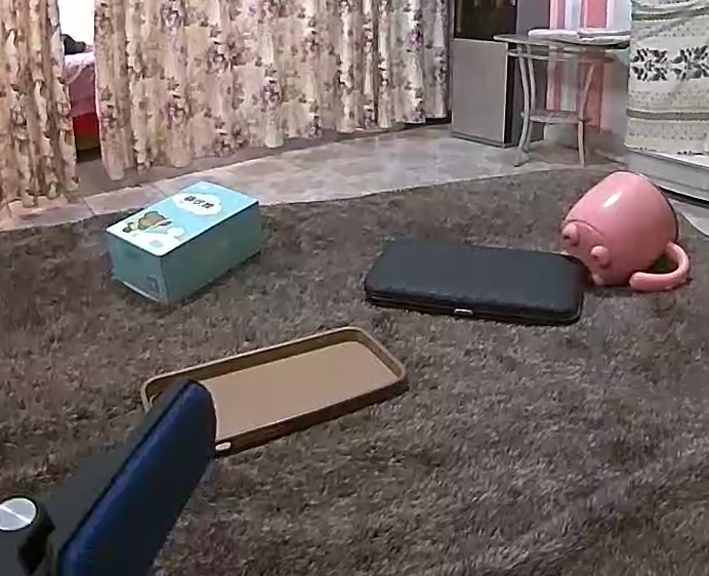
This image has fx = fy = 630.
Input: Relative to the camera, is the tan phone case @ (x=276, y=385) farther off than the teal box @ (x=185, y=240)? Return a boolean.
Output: False
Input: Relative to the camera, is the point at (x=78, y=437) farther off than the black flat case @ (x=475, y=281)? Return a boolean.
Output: False
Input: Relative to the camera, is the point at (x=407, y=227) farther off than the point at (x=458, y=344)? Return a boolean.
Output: True
